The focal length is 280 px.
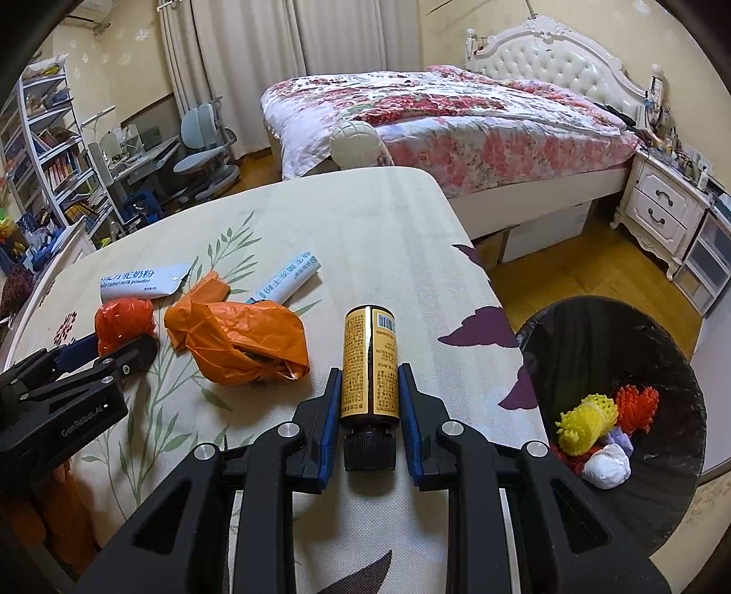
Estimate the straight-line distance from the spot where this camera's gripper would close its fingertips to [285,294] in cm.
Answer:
7.2

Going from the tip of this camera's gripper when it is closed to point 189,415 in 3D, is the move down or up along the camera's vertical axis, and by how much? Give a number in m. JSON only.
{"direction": "down", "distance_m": 0.021}

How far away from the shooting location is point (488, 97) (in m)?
0.666

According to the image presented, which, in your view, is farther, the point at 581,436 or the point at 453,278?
the point at 581,436

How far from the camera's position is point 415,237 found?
0.647 ft

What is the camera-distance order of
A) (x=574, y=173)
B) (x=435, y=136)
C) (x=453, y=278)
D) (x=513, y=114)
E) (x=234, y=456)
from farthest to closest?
(x=574, y=173)
(x=513, y=114)
(x=435, y=136)
(x=453, y=278)
(x=234, y=456)

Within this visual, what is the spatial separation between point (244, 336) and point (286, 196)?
0.654 feet

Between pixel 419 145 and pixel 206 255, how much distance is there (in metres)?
0.487

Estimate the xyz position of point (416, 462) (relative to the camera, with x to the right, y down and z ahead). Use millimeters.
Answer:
(13, 42, 68)

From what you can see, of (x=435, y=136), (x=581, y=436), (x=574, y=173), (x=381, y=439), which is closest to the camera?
(x=381, y=439)

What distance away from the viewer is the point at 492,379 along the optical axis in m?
0.124

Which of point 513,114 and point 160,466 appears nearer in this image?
point 160,466

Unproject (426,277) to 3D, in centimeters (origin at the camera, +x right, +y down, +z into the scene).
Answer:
(3.5, -1.9, 17.0)

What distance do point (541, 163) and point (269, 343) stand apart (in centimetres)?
93.6

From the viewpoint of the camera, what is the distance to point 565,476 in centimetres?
5.1

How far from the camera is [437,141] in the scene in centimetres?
52.0

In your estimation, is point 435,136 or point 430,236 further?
point 435,136

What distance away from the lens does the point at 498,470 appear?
0.206 feet

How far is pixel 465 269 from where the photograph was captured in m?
0.174

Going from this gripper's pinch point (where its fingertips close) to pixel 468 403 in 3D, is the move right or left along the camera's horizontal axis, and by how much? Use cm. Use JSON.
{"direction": "right", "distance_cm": 4.5}

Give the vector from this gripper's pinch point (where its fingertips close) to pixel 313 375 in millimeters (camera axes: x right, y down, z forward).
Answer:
(-28, -3, 3)

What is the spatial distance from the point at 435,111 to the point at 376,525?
0.705m

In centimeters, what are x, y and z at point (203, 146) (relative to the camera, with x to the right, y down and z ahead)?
(-142.3, -138.4, 180.4)

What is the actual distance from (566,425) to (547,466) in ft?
0.730

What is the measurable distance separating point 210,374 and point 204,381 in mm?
39

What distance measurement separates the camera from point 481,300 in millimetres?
157

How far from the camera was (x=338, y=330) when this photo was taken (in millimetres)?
149
